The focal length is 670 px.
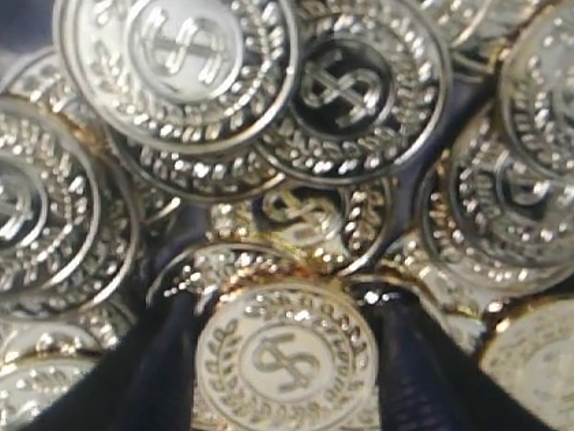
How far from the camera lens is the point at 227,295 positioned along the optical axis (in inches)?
4.52

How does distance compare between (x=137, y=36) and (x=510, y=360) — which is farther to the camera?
(x=510, y=360)

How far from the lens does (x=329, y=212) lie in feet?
0.360

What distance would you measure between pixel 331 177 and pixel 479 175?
2.5 centimetres

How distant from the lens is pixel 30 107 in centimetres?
9.6

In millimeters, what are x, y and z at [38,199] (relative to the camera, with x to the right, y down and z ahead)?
(-38, -2, 102)

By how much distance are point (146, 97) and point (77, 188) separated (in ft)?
0.062

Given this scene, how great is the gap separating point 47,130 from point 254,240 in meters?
0.037

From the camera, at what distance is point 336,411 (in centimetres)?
12.4

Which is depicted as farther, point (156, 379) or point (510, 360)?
point (510, 360)

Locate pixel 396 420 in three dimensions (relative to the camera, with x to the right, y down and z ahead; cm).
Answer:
(1.7, 3.2, 10.8)

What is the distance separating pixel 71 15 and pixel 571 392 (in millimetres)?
107

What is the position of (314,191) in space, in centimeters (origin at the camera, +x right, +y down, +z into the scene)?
(0.4, -0.4, 10.7)

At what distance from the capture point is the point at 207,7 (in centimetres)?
9.1

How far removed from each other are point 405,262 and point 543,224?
0.078 feet

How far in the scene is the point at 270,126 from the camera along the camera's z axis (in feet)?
0.320

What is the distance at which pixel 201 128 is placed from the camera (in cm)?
9.7

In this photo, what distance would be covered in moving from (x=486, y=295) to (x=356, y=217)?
0.028m

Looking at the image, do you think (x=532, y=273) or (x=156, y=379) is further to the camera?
(x=532, y=273)

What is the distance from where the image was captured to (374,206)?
0.110m

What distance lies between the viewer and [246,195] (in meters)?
0.106
